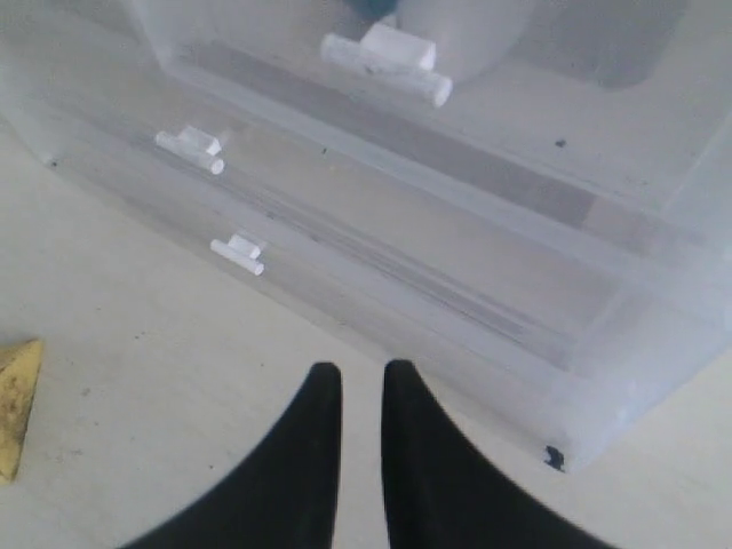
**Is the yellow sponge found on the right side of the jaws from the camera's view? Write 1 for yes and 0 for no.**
0

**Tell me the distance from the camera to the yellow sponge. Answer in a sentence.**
The range from the camera to the yellow sponge is 27.5 cm.

